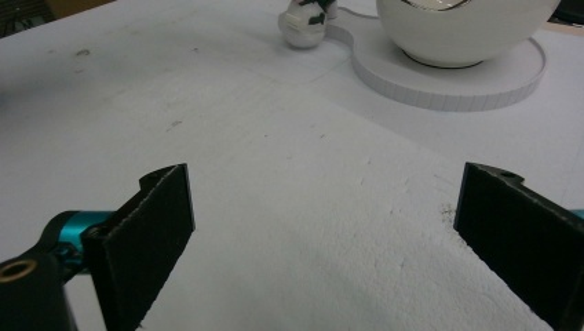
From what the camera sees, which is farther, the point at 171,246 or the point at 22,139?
the point at 22,139

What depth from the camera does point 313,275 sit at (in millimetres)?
153

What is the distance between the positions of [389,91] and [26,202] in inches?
11.24

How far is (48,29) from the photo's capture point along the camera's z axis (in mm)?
462

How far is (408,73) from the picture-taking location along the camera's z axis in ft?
0.84

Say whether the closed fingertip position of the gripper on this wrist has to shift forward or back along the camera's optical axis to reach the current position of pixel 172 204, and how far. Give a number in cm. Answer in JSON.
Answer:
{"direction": "back", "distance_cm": 2.6}

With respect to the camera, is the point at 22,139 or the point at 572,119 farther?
the point at 22,139

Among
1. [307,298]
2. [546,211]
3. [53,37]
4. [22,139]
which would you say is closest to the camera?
[546,211]

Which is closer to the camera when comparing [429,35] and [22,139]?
[429,35]

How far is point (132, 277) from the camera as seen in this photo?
65 mm

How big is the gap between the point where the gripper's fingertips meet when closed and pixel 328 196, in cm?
7.8

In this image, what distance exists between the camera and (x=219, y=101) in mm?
275

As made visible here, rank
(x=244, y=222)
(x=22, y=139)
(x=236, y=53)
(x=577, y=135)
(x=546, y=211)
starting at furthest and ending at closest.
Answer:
(x=236, y=53) → (x=22, y=139) → (x=577, y=135) → (x=244, y=222) → (x=546, y=211)

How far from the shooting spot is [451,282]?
0.14 metres

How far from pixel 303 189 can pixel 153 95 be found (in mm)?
194

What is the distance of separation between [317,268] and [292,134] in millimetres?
110

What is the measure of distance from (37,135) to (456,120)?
0.35 meters

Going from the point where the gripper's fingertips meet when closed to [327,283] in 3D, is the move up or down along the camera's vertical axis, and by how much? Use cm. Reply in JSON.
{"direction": "down", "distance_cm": 5.3}

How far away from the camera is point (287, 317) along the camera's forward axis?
0.460 feet

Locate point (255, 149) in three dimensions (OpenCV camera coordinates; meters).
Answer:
(-0.027, -0.012, 0.225)

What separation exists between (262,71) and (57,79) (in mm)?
239

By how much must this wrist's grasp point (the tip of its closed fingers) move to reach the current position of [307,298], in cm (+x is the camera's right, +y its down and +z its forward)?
(-0.1, 5.8, 3.3)

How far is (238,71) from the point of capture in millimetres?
312

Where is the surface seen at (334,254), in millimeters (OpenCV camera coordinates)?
(23, 48, 160)

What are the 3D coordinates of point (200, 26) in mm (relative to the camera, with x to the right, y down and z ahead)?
(-126, -191, 412)

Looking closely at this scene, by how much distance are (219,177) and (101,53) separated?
299 millimetres

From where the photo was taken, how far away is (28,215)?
0.20 meters
